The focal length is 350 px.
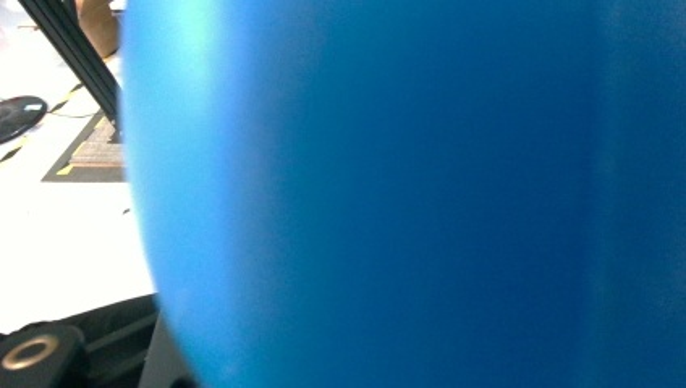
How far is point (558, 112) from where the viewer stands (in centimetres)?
4.1

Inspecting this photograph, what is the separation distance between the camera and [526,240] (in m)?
0.043

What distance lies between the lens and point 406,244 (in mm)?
45

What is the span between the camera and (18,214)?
43.5 cm

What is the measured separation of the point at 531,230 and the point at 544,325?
13 mm

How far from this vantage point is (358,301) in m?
0.047

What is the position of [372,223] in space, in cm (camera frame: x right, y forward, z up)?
(0.4, 4.5, -0.4)

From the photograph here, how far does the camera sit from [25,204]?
1.459 ft

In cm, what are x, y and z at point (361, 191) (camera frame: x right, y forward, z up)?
(0.2, 4.5, 0.0)

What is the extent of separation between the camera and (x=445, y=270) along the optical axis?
4.5 centimetres

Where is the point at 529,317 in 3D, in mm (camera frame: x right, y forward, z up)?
(24, 45, -16)

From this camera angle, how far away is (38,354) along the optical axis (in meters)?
0.058

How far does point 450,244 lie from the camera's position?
0.044 m
